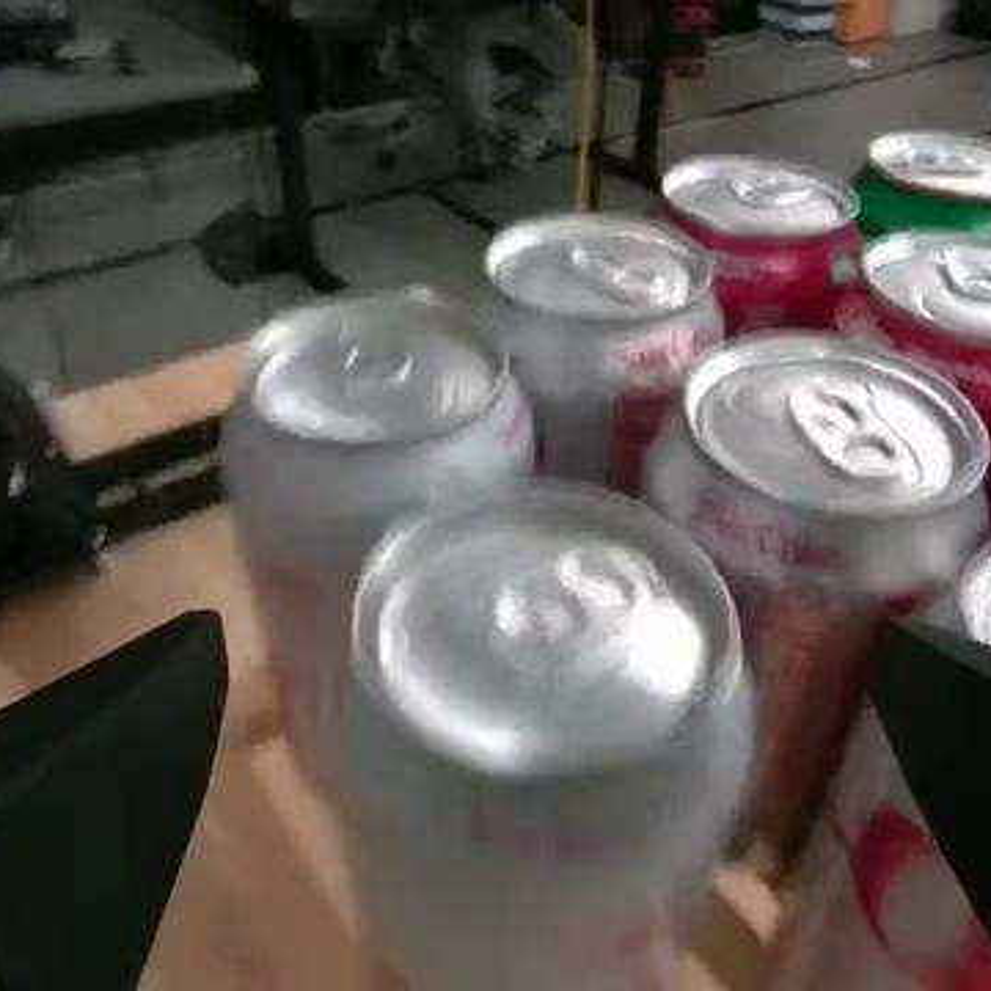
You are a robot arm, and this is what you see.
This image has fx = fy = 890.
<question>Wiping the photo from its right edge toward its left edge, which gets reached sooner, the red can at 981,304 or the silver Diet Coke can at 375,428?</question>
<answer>the red can</answer>
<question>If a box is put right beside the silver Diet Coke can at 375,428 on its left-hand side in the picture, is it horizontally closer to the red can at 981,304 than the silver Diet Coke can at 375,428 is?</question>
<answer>no</answer>
